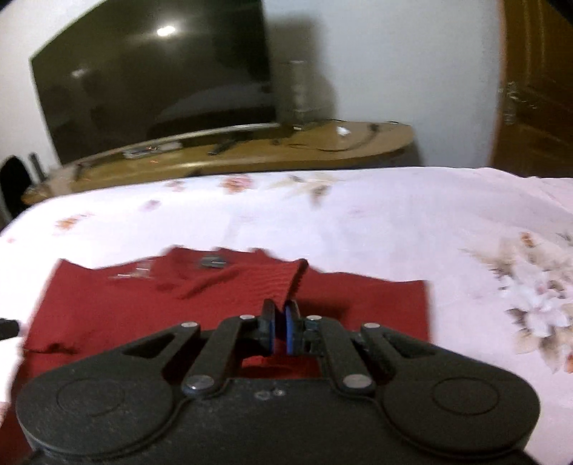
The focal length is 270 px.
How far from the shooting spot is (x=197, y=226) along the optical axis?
0.385 metres

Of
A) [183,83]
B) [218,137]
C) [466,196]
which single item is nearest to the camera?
[466,196]

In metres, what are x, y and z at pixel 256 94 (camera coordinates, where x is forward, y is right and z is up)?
(0.771, -0.080, 0.483)

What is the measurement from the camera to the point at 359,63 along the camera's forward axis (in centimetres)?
84.5

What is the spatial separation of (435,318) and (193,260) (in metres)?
0.282

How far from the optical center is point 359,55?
0.825m

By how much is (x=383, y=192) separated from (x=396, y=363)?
1.234 feet

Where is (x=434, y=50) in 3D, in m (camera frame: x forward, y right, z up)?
(0.733, 0.622, 0.782)

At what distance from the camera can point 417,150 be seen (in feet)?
3.393

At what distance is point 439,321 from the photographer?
8.63 inches

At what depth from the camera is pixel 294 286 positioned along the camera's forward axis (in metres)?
0.157

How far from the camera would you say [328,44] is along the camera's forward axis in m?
0.816

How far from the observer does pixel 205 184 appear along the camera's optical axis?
0.484m

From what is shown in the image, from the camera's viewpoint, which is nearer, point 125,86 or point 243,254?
point 243,254

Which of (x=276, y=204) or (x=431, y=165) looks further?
(x=431, y=165)

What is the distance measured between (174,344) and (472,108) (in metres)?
1.326

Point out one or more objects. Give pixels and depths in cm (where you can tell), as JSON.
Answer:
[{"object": "ribbed strip", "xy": [287, 279], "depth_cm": 16.0}, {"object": "red garment", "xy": [143, 308]}]

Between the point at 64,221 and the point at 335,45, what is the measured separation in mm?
1071
